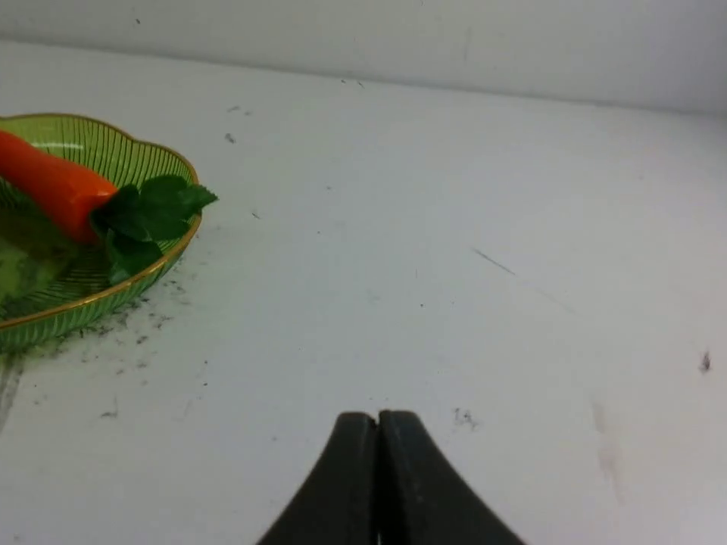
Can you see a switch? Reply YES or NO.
NO.
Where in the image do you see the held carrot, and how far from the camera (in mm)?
I can't tell, because I don't see any held carrot.
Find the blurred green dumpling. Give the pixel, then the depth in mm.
I can't tell, because I don't see any blurred green dumpling.
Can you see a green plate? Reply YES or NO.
YES.
